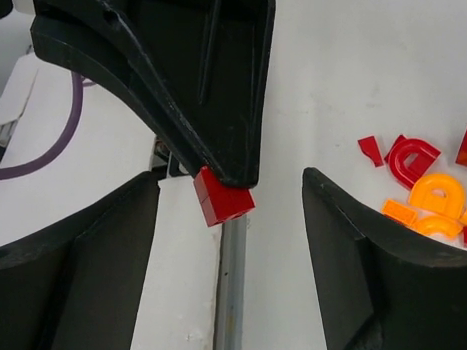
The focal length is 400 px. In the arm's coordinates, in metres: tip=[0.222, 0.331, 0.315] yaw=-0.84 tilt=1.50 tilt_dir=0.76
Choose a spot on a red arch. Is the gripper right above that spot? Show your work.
Red arch: pixel (412, 159)
Spot straight below the gripper: (230, 177)
Error right in the image ≈ 0.078 m
Error up in the image ≈ 0.138 m
Image right, in the arm's axes = (cos(yaw), sin(yaw)) = (cos(-0.84), sin(-0.84)) = (0.667, -0.745)
Image up, in the arm's axes = (-sin(yaw), cos(yaw)) = (0.745, 0.667)
Move = error right × image right + error up × image up = 0.078 × (0.667, -0.745) + 0.138 × (0.745, 0.667) = (0.155, 0.034) m
Target = tip + move = (0.222, 0.331) + (0.155, 0.034) = (0.377, 0.365) m
Distance to move = √(0.155² + 0.034²) = 0.159 m
Lined up (within 0.02 m)? 0.159 ≥ 0.02, so no
